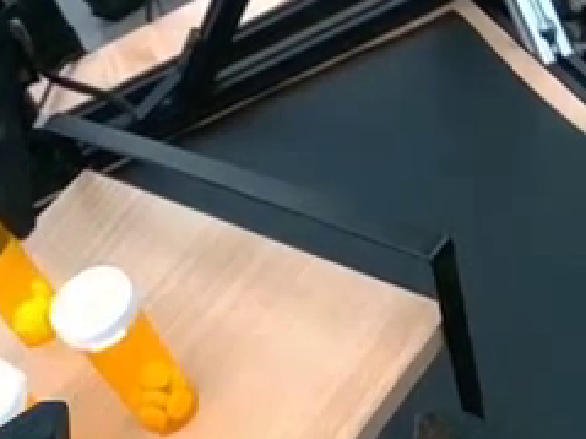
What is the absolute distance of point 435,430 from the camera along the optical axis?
10.1 cm

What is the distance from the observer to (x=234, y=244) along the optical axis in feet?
1.026

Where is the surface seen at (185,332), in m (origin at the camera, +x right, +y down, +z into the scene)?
(-0.040, 0.041, 0.287)

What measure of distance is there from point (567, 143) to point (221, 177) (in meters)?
0.279

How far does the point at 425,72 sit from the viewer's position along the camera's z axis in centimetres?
58.3

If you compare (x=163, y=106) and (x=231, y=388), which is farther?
(x=163, y=106)

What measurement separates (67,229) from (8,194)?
88 millimetres

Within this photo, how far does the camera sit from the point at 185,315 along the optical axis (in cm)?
29.3

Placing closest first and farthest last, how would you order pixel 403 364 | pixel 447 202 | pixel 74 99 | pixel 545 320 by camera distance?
pixel 403 364, pixel 545 320, pixel 447 202, pixel 74 99

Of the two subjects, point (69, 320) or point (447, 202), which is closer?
point (69, 320)

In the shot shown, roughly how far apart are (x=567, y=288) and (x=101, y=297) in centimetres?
28.2

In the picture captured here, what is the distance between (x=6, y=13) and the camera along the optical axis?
0.816 ft

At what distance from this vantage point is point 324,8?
651 mm

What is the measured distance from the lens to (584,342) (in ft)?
1.332

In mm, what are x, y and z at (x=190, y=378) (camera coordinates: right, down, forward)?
(-36, 55, 270)

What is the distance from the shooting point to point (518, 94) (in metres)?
0.539

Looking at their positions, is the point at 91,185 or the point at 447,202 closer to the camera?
the point at 91,185

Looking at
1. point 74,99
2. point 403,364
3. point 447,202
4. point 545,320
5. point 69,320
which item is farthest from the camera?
point 74,99

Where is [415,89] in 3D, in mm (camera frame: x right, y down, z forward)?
(80, -87, 574)

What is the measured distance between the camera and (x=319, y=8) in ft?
2.135

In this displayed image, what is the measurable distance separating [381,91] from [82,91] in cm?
26.1

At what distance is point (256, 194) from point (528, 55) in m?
0.343

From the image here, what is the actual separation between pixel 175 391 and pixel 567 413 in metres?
0.213
